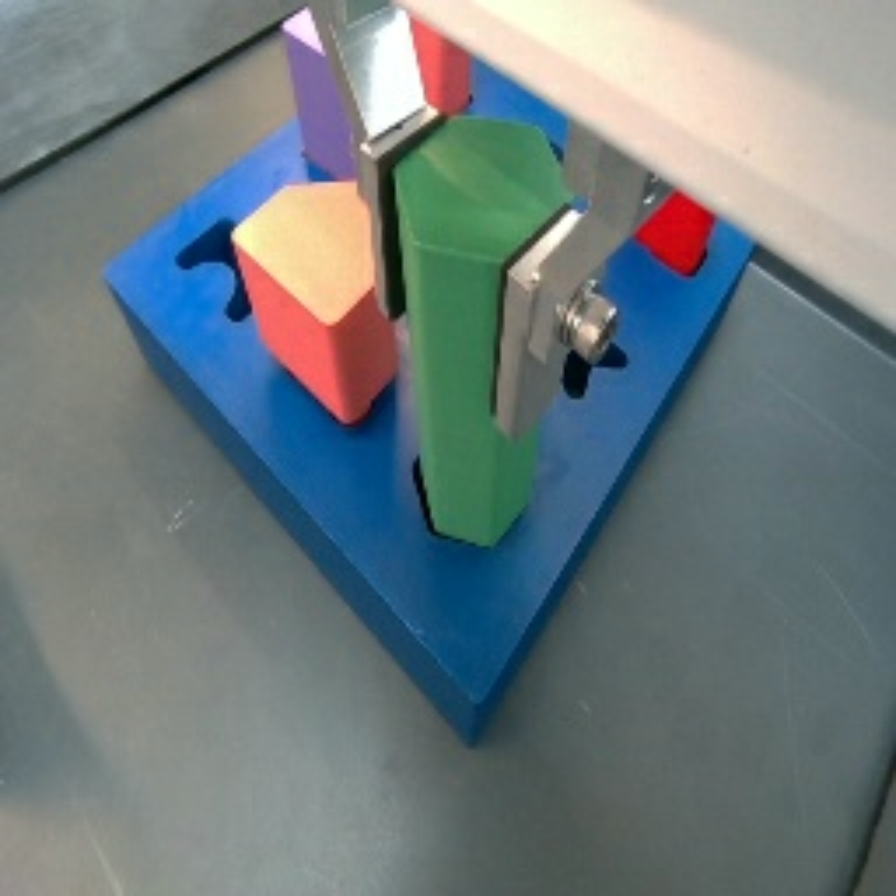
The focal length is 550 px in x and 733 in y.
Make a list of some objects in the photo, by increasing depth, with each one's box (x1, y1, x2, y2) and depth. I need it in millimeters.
1. blue shape sorter board: [105, 66, 752, 742], 184 mm
2. orange pentagonal block: [234, 182, 399, 424], 185 mm
3. red block: [637, 192, 714, 276], 244 mm
4. red block: [413, 21, 472, 116], 263 mm
5. purple block: [284, 10, 357, 178], 268 mm

